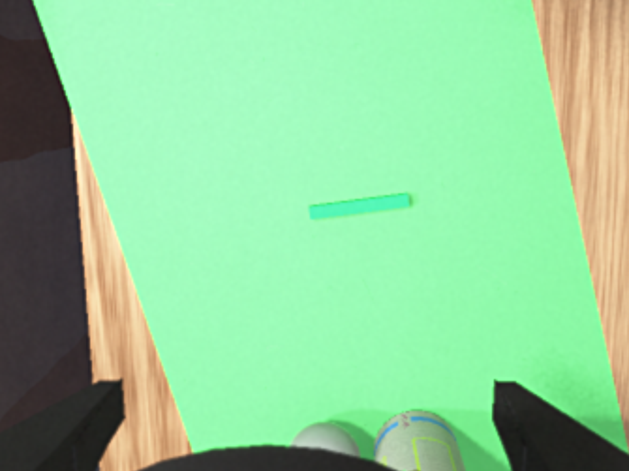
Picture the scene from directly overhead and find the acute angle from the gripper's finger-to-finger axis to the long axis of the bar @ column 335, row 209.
8 deg
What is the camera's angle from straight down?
15 deg
